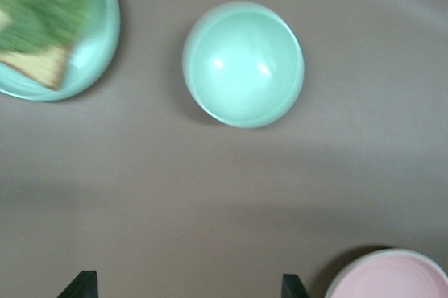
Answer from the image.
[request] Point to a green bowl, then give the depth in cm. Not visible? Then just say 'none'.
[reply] [243, 64], 40 centimetres
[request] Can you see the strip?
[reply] No.
